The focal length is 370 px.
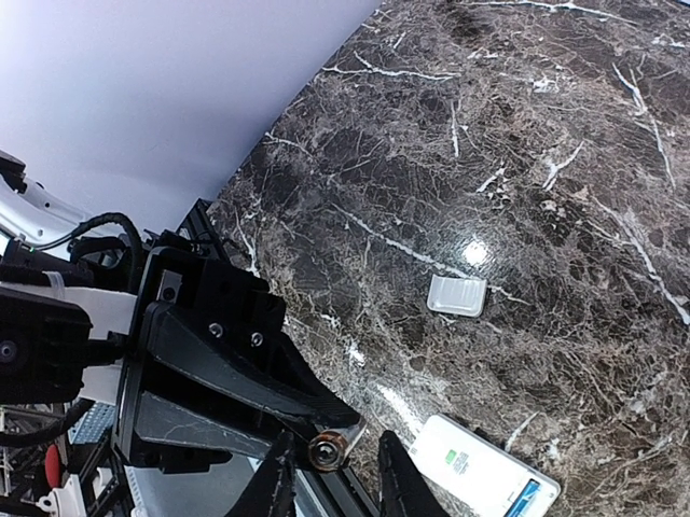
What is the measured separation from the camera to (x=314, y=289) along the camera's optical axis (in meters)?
0.46

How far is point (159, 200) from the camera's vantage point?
0.66 metres

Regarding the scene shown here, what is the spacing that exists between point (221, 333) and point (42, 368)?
70mm

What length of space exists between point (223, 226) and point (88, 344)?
53.3cm

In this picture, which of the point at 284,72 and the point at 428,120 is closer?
the point at 428,120

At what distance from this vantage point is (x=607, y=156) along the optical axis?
286 millimetres

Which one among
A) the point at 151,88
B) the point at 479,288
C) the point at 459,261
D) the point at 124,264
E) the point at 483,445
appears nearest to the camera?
the point at 124,264

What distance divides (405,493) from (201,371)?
80 millimetres

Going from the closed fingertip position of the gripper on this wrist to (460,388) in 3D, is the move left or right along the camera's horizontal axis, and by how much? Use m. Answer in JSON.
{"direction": "right", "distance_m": 0.115}

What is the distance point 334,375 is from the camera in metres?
0.40

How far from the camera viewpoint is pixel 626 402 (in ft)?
0.72

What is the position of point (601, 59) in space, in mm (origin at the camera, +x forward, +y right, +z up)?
(310, 311, 233)

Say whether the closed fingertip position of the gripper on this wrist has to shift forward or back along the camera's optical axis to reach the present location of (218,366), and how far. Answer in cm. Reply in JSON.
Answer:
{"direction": "forward", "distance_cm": 2.1}

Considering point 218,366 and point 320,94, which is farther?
point 320,94

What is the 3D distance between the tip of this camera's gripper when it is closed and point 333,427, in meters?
0.008

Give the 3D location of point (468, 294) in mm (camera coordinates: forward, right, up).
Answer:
(335, 127, -34)

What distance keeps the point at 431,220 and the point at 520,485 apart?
277 mm

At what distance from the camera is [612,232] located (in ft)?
0.88

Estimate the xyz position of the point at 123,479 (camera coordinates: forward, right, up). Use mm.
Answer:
(576, -432, -451)

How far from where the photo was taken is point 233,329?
146 mm

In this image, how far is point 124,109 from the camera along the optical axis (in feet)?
1.74

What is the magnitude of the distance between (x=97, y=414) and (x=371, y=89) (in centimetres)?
82.2

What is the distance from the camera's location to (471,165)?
0.38 meters

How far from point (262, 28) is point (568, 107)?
51.5 cm

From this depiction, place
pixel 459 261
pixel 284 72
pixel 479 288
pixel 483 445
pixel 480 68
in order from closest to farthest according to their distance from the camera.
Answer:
pixel 483 445, pixel 479 288, pixel 459 261, pixel 480 68, pixel 284 72

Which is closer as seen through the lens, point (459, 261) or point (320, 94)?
point (459, 261)

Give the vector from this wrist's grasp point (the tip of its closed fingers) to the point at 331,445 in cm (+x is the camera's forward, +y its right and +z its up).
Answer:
(0.0, -0.1, 0.0)
